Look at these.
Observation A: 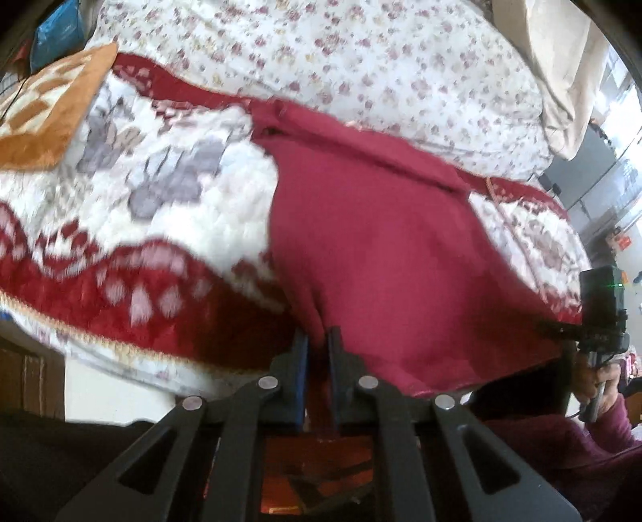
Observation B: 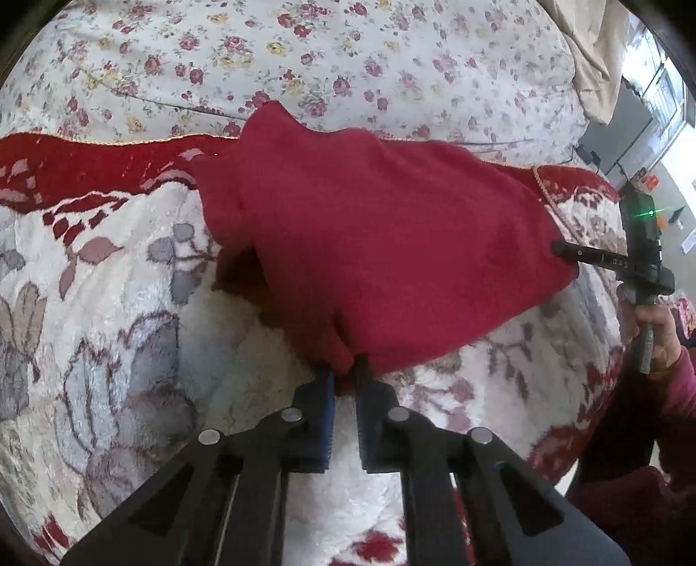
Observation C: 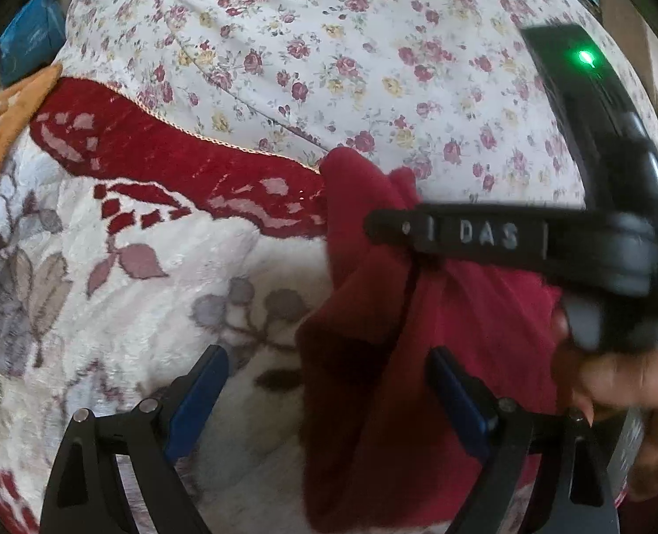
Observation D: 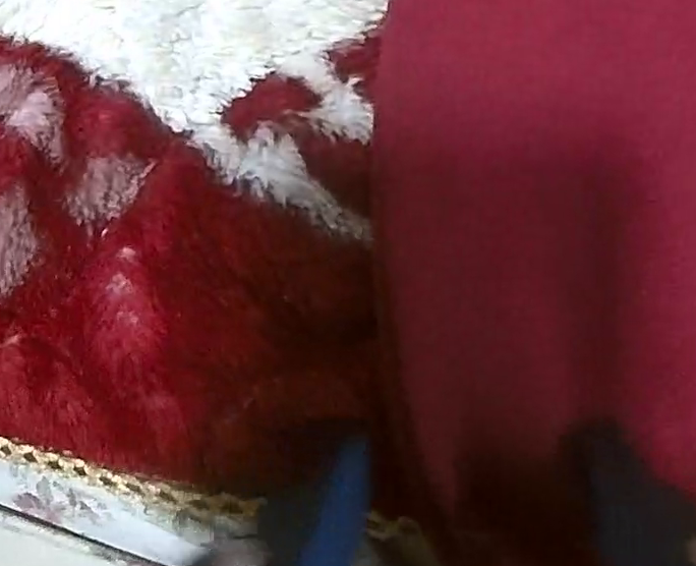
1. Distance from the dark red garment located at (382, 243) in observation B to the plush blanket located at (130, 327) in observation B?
0.161 meters.
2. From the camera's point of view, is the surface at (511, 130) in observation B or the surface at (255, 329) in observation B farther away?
The surface at (511, 130) in observation B.
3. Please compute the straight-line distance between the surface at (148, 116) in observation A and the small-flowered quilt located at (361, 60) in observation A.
0.467 meters.
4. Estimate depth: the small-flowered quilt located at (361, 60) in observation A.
0.411 meters.
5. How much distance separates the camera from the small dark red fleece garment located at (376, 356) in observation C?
0.128 meters.
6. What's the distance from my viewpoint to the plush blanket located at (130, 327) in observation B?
0.116 meters.
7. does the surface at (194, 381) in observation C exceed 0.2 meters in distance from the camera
No.
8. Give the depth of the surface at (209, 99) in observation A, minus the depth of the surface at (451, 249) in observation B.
0.195 meters.
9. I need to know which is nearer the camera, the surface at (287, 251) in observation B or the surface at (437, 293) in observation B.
The surface at (287, 251) in observation B.
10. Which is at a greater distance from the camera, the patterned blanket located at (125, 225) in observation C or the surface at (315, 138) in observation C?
The surface at (315, 138) in observation C.
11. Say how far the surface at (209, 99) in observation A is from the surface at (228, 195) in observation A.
0.329 meters.
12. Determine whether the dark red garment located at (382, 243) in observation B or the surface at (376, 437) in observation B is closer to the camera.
The surface at (376, 437) in observation B.
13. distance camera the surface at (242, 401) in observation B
0.122 meters.
